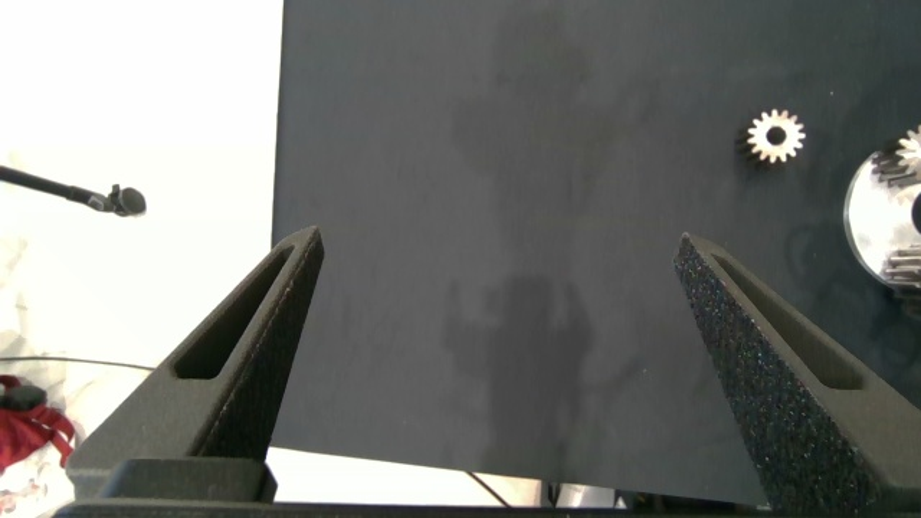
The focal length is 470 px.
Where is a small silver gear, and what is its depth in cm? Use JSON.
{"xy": [779, 135], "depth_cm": 37.5}
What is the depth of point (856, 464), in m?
0.066
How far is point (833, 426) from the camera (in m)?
0.071
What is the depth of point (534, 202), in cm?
42.2
